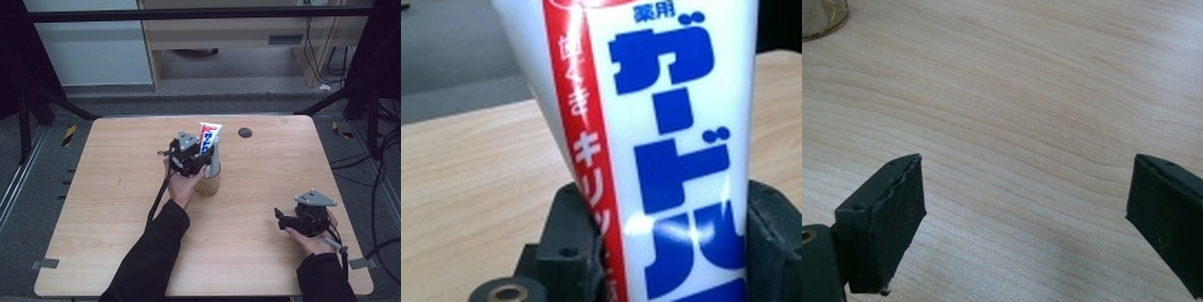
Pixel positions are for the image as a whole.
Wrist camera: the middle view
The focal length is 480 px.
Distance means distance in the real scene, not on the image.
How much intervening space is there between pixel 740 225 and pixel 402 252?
0.709ft

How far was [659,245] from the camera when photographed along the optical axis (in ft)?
0.274

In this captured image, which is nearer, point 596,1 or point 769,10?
point 596,1

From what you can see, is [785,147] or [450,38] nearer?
[785,147]

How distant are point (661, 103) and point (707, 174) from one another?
0.049 ft

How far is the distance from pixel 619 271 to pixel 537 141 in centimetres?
26.7

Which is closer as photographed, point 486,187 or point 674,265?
point 674,265

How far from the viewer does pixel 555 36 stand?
0.088 m

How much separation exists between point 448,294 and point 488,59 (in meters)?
1.462

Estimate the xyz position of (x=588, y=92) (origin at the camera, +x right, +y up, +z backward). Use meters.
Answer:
(-0.002, 0.010, -0.085)

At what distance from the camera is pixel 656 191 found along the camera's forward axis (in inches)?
3.31

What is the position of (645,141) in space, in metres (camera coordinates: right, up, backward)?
(0.008, 0.002, -0.084)

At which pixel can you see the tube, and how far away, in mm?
(674,281), 83 mm

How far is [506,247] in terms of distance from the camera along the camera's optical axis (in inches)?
10.33

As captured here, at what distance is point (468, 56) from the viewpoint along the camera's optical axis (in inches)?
63.54

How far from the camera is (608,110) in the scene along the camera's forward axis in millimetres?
85

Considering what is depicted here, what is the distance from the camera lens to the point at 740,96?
8.8 cm

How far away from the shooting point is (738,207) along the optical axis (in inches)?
3.41
